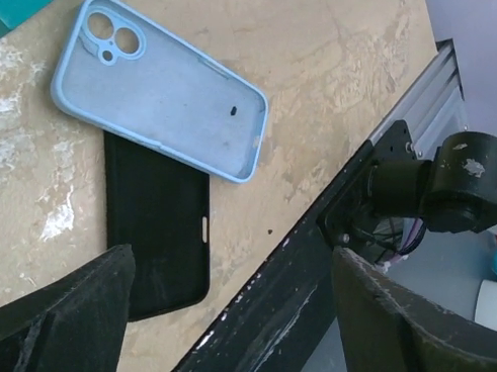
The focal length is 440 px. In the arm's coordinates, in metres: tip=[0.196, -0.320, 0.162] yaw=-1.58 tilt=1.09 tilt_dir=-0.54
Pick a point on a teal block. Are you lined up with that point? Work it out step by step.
Teal block: at (3, 5)
Spot straight below the gripper: (62, 228)
Error right in the image ≈ -0.041 m
Error up in the image ≈ 0.113 m
Image right, in the arm's axes = (cos(yaw), sin(yaw)) = (cos(-1.58), sin(-1.58)) = (-0.009, -1.000)
Image up, in the arm's axes = (-sin(yaw), cos(yaw)) = (1.000, -0.009)
Move = error right × image right + error up × image up = -0.041 × (-0.009, -1.000) + 0.113 × (1.000, -0.009) = (0.113, 0.040) m
Goal = tip + move = (0.196, -0.320) + (0.113, 0.040) = (0.309, -0.280) m
Length of the move = √(0.113² + 0.040²) = 0.120 m
Lined up (within 0.02 m)? 0.120 ≥ 0.02, so no
